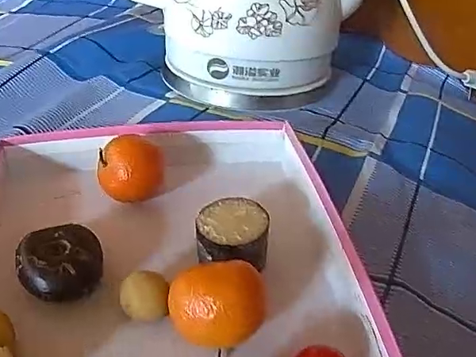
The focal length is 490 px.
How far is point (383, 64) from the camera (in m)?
0.469
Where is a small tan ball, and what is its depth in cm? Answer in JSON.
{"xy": [144, 293], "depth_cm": 21.5}
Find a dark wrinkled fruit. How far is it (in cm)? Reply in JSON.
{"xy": [59, 261], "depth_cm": 21.5}
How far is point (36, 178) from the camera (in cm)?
29.4
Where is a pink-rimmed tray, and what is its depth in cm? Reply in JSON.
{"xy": [343, 248], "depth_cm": 22.4}
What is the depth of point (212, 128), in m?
0.297
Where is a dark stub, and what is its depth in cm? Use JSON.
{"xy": [232, 232], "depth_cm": 23.0}
